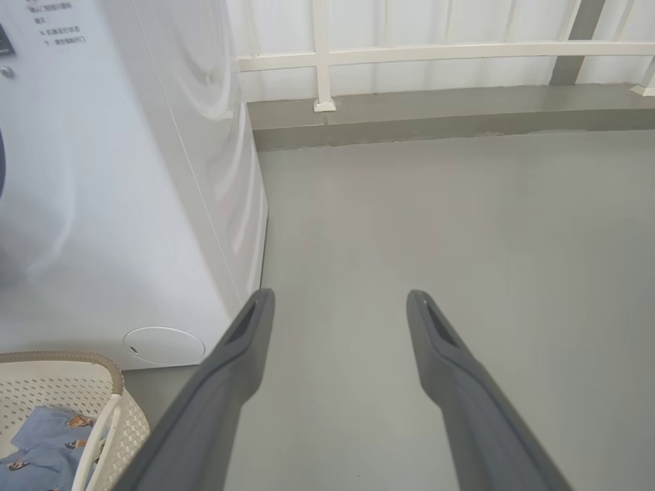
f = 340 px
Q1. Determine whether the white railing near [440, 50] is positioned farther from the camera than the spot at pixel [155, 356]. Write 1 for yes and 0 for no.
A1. 1

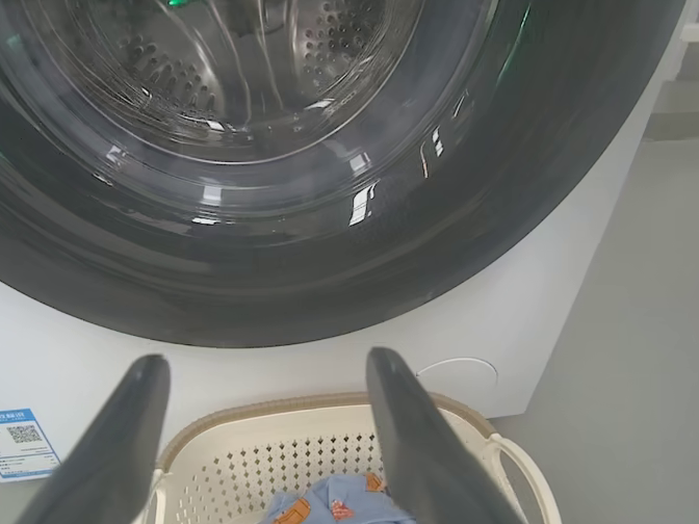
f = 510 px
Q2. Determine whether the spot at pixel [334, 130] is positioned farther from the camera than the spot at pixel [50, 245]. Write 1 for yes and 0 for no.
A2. 1

